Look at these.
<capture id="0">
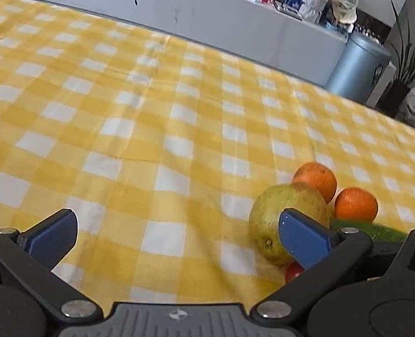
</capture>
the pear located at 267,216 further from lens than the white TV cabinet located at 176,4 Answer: no
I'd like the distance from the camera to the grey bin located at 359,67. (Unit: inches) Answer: 58
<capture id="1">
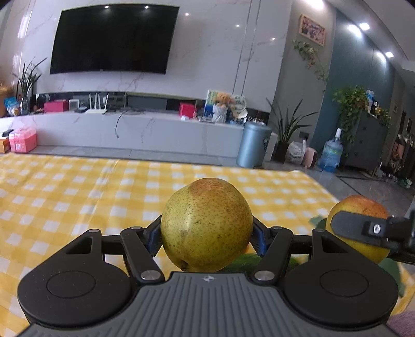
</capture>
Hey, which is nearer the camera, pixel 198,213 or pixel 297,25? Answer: pixel 198,213
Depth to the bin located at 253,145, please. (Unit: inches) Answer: 63
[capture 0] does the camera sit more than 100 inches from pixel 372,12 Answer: no
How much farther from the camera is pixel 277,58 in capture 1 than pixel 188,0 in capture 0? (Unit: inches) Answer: 9
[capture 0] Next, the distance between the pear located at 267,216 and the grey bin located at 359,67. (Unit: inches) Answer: 60
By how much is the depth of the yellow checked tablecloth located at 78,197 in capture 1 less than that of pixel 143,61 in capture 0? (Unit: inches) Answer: 4
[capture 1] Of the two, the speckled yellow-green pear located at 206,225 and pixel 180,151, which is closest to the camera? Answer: speckled yellow-green pear located at 206,225
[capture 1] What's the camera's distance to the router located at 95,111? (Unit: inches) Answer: 57
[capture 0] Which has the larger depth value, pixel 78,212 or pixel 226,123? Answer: pixel 226,123
